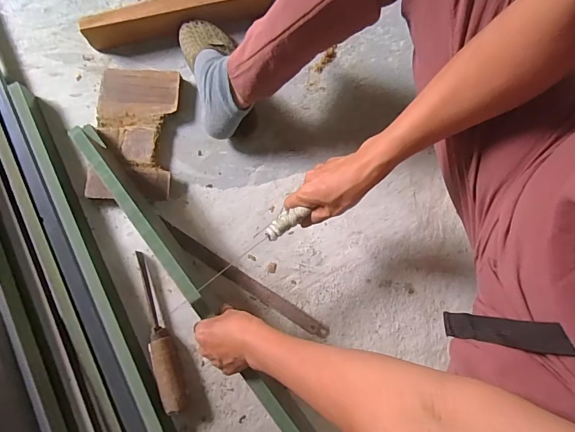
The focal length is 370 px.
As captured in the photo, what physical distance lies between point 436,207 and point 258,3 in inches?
17.65

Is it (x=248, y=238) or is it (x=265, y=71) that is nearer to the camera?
(x=265, y=71)

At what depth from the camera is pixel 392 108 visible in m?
0.618

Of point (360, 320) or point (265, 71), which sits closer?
point (265, 71)

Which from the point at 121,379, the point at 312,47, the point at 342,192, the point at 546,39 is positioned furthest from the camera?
the point at 121,379

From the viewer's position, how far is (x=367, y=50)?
651 millimetres

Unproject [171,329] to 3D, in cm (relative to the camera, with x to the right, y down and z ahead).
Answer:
(-17.3, 17.0, 55.1)

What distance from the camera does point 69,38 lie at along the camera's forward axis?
2.140ft

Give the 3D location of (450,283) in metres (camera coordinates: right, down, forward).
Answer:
(0.252, 0.103, 0.570)

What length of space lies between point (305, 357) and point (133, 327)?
1.087ft

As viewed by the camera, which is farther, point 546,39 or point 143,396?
point 143,396

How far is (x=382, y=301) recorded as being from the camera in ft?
1.852

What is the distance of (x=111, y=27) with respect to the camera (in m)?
0.607

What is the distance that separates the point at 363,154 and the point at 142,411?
0.462 m

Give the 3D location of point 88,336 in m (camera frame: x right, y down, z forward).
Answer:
(-0.285, 0.172, 0.531)

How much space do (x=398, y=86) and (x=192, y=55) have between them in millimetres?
346

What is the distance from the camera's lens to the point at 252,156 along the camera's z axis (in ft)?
1.994

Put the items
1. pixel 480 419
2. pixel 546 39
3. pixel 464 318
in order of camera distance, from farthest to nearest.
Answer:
1. pixel 464 318
2. pixel 546 39
3. pixel 480 419

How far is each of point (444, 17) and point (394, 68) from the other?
0.286m

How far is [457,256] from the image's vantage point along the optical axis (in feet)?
1.880

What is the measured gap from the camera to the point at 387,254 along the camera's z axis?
577 millimetres

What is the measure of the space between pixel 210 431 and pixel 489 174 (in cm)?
49.4

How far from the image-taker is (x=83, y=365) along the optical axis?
0.520 m
